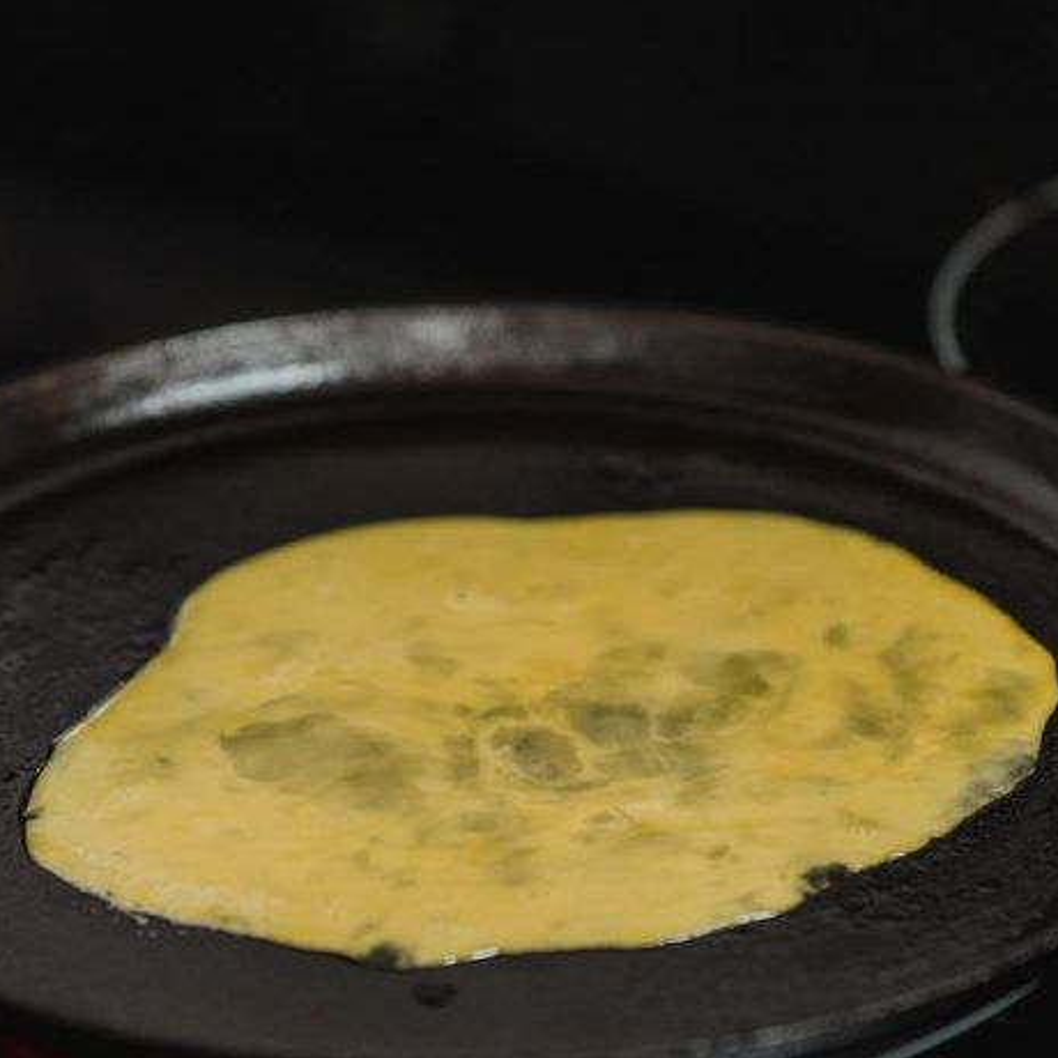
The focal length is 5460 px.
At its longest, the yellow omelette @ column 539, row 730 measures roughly 170 mm.
